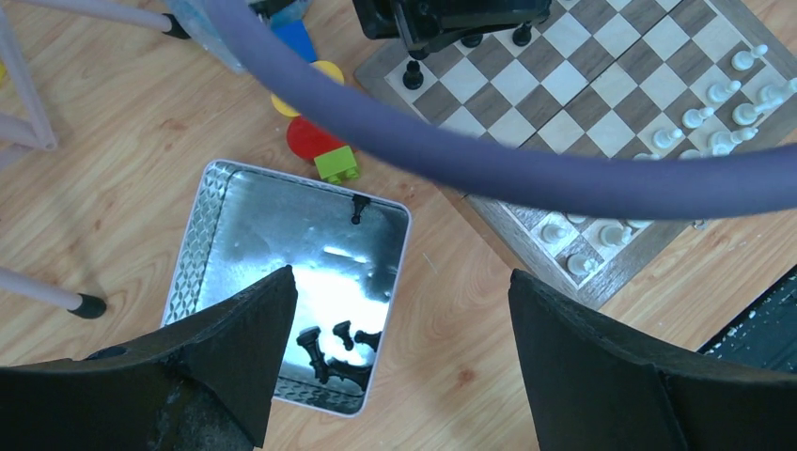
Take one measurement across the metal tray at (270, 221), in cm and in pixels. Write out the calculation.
True span: about 17.9 cm
Opposite edges: (178, 259), (388, 313)
Span in pixels = sqrt((388 - 178)^2 + (313 - 259)^2) = 217 px
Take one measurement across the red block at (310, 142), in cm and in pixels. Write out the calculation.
True span: about 3.9 cm
Opposite edges: (287, 128), (327, 153)
Span in pixels = sqrt((327 - 287)^2 + (153 - 128)^2) = 47 px
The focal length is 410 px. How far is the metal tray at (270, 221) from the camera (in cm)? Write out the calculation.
Distance from the camera = focal length * true span / span in pixels = 410 * 17.9 / 217 = 33.8 cm
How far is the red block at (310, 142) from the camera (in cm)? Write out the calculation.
Distance from the camera = focal length * true span / span in pixels = 410 * 3.9 / 47 = 34.0 cm
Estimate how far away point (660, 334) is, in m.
0.36
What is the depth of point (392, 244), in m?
0.36
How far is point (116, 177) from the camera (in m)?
0.37
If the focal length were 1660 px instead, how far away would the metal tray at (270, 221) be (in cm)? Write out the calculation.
Distance from the camera = focal length * true span / span in pixels = 1660 * 17.9 / 217 = 136.9 cm
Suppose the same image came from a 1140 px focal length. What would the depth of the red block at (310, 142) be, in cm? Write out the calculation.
Distance from the camera = focal length * true span / span in pixels = 1140 * 3.9 / 47 = 94.6 cm
